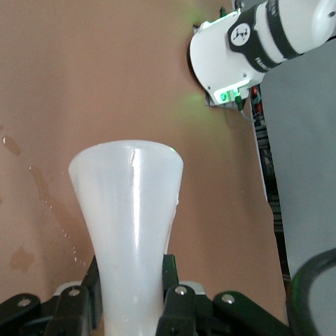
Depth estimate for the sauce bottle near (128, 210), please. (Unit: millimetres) Somewhere near 135 millimetres.
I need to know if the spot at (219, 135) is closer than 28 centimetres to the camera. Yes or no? No
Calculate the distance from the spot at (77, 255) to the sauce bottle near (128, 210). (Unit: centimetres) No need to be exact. It comes to 25 centimetres.
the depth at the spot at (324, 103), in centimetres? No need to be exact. It's roughly 115 centimetres from the lens.
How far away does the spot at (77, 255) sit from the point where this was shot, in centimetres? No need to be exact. That's 35 centimetres.
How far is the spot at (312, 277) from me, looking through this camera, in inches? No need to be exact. 4 inches, roughly.
